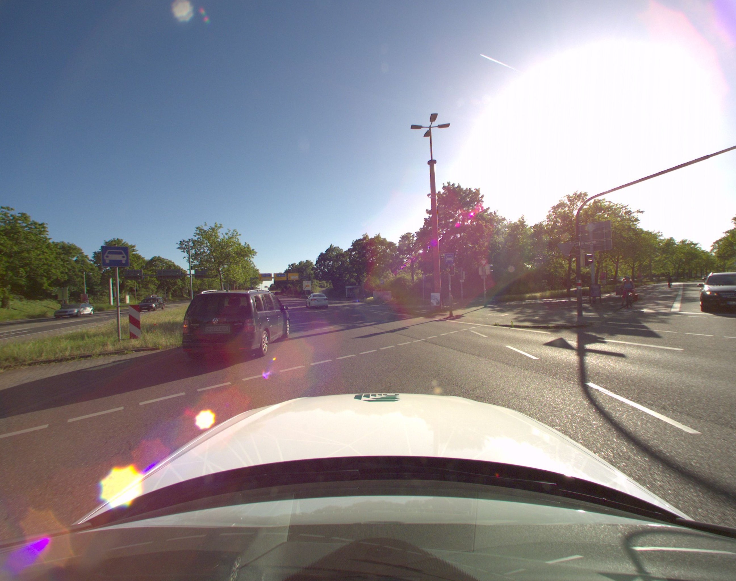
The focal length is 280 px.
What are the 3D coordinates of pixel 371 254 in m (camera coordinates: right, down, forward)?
(-0.22, -5.83, 46.80)

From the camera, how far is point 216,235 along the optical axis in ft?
126

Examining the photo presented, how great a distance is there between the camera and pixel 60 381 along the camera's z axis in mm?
5119

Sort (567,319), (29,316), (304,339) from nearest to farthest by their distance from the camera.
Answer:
(304,339) → (567,319) → (29,316)

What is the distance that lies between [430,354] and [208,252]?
3565 cm

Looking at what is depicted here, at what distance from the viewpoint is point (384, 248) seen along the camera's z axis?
50140 millimetres

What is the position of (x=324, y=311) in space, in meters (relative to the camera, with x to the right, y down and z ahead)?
(-3.83, 1.73, 21.49)

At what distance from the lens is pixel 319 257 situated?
6369 centimetres

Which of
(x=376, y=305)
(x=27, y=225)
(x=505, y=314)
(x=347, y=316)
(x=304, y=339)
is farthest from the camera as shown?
(x=27, y=225)

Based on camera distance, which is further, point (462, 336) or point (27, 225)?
point (27, 225)

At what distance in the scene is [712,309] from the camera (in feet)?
40.7

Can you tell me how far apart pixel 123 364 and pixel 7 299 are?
43268 mm

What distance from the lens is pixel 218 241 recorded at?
132 feet

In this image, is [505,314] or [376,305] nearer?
[505,314]

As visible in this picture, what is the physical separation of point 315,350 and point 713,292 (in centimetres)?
1740

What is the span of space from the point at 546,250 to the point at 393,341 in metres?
33.4

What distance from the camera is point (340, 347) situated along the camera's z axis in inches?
295

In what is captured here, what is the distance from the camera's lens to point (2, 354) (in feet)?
20.6

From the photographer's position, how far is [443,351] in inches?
267

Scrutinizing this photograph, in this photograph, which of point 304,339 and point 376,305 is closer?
point 304,339

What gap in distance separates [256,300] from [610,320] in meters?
12.7

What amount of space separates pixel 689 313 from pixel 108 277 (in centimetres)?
8780

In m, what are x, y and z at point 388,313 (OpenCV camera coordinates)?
(1.02, 1.60, 18.00)
